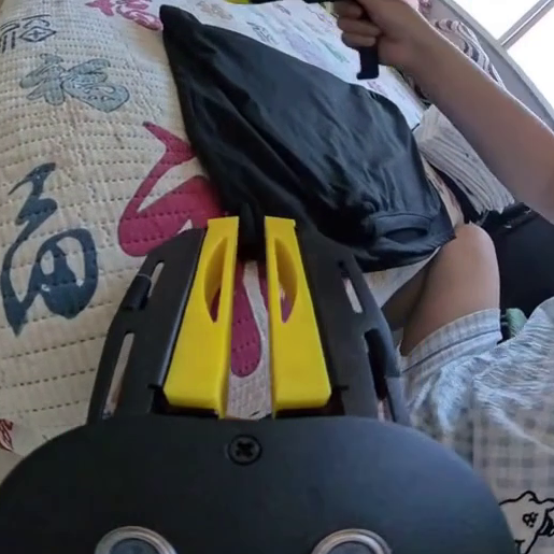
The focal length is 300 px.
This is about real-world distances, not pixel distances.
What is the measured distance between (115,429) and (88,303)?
3.61 inches

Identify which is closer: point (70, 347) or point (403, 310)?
point (70, 347)

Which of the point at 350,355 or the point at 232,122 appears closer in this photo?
the point at 350,355

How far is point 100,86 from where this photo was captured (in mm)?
176

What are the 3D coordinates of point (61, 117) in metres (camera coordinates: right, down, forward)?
(-0.143, -0.099, 0.147)

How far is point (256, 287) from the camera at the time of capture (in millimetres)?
181

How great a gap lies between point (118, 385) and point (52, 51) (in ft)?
0.91

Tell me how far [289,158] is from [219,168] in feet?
0.31

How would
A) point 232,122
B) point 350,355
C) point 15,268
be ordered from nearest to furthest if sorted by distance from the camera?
point 350,355 < point 15,268 < point 232,122

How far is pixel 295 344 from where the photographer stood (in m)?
0.08

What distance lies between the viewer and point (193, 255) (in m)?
0.10

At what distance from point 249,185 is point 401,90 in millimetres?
1101

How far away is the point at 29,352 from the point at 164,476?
109mm

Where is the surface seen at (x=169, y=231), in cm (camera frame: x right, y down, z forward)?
(-5.9, -2.3, 15.7)

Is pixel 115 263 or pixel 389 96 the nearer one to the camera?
pixel 115 263

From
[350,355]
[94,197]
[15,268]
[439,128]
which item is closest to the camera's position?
[350,355]

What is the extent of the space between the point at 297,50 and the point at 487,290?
626 millimetres

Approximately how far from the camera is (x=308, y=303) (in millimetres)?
87

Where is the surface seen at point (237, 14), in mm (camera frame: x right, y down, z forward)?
(-65, -463, 398)

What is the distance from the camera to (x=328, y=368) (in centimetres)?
7.4

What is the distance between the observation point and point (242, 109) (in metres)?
0.26

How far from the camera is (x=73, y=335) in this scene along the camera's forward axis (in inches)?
4.65

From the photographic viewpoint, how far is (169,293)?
86 mm
